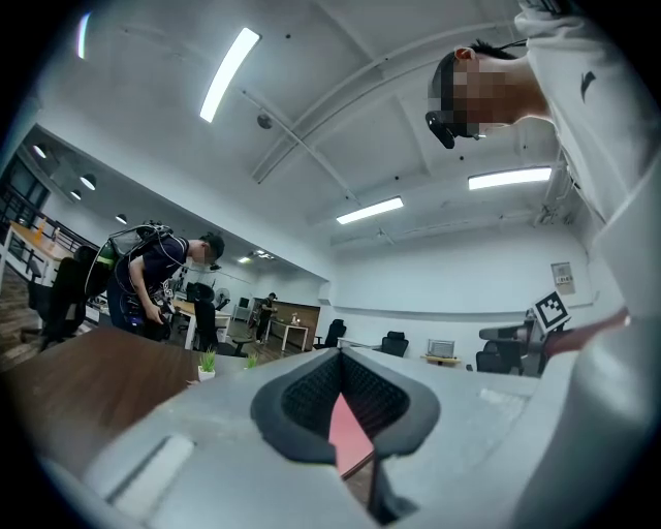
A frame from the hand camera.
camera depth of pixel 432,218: 101.1 in
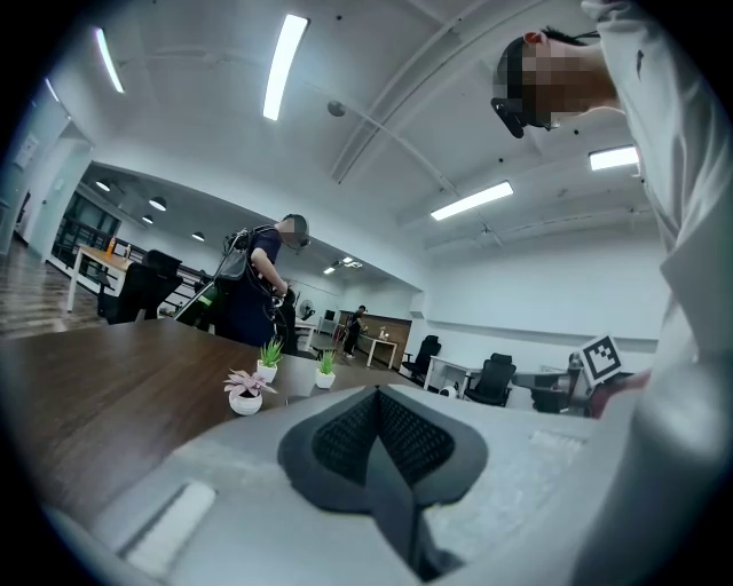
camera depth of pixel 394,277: 139.9 in
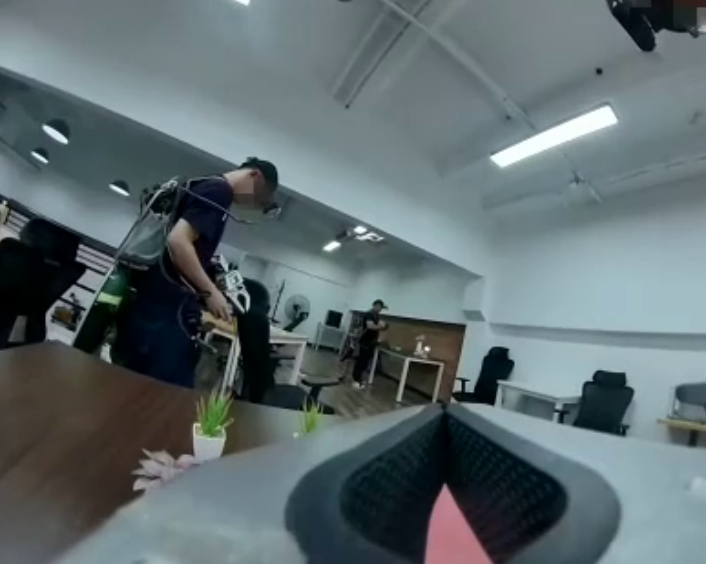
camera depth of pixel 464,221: 135.6 in
